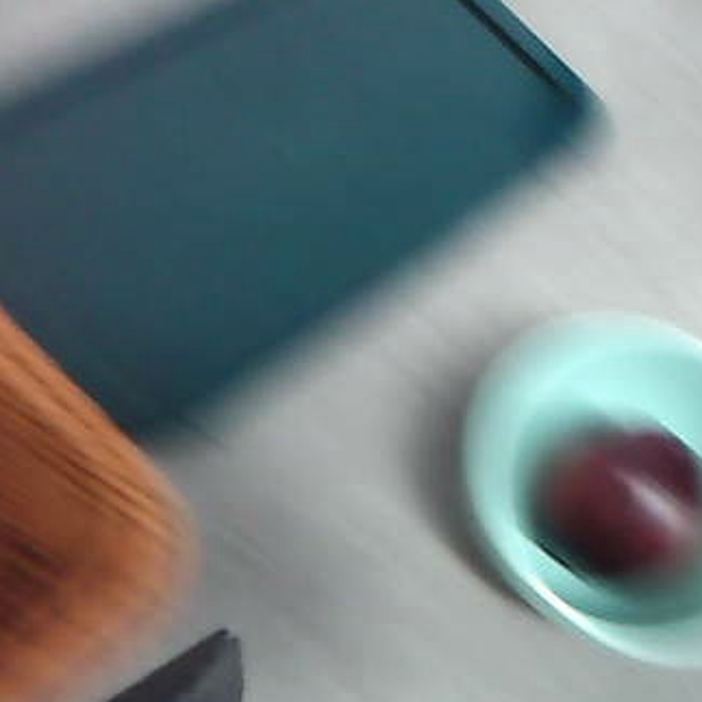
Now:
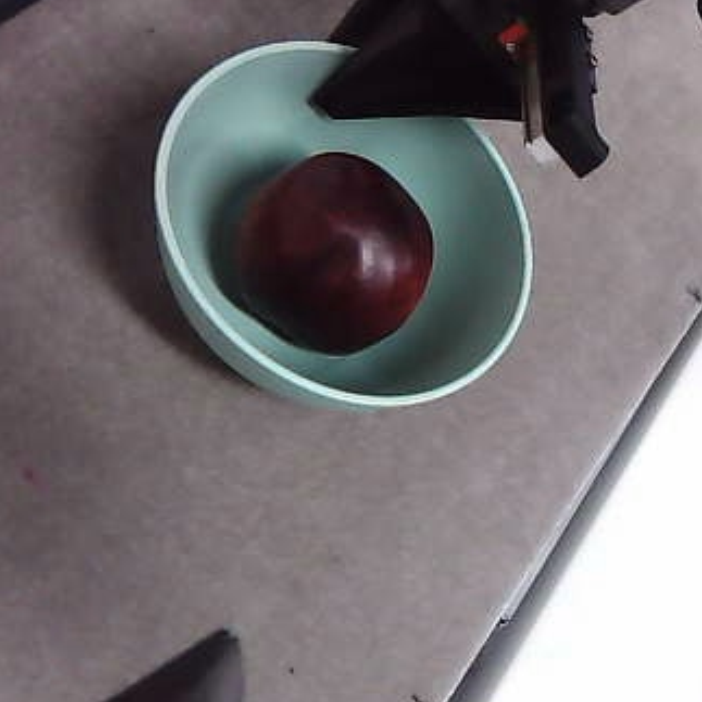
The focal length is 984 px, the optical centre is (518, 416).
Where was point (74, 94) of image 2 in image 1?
[412, 367]
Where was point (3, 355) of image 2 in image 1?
[348, 593]
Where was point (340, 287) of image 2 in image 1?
[629, 542]
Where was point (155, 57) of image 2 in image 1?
[477, 328]
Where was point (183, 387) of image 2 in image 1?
[488, 623]
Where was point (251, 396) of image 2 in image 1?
[545, 631]
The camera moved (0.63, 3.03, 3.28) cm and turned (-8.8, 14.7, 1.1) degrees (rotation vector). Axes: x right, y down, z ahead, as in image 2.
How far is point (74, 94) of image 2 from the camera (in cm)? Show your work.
In image 1: (412, 367)
Lens distortion: small
Without the rotation = (412, 367) rotated by (8.8, -14.7, -1.1) degrees = (135, 209)
Parallax in y = 209 - 94 = 115 px
Pixels from centre = 209 - 416 = -207 px
Depth = (focal length * move down - pixels from centre * move ahead) / parallax = (984 * 3.03 - (-207) * 3.28) / 115 = (2981.52 - (-678.96)) / 115 = 3660.48 / 115 = 31.8 cm
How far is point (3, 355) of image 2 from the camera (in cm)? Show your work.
In image 1: (348, 593)
Lens distortion: small
Without the rotation = (348, 593) rotated by (8.8, -14.7, -1.1) degrees = (77, 453)
Parallax in y = 453 - 355 = 98 px
Pixels from centre = 453 - 416 = 37 px
Depth = (focal length * move down - pixels from centre * move ahead) / parallax = (984 * 3.03 - 37 * 3.28) / 98 = (2981.52 - 121.36) / 98 = 2860.16 / 98 = 29.2 cm
